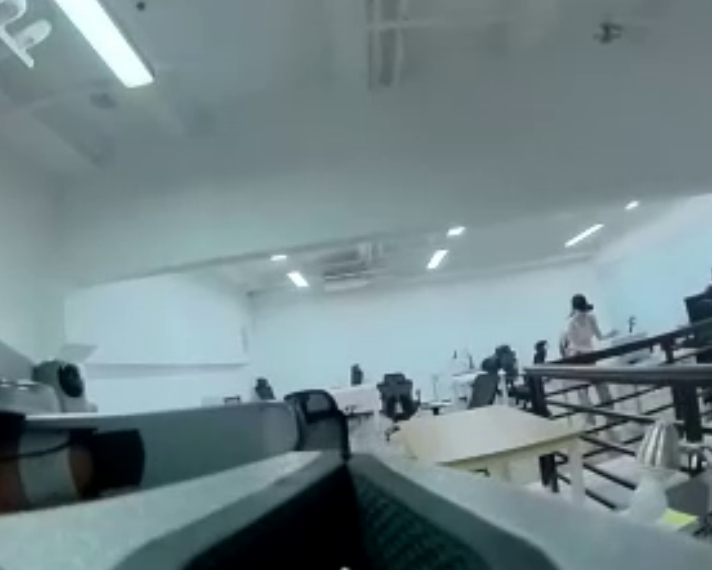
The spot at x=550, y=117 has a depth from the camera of 2.92 meters.
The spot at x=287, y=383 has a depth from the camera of 5.65 meters.
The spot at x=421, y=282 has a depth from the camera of 5.72 meters.
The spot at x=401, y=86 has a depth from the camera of 2.95 meters.
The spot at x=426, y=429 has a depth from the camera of 2.49 meters.
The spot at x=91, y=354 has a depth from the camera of 3.05 meters.
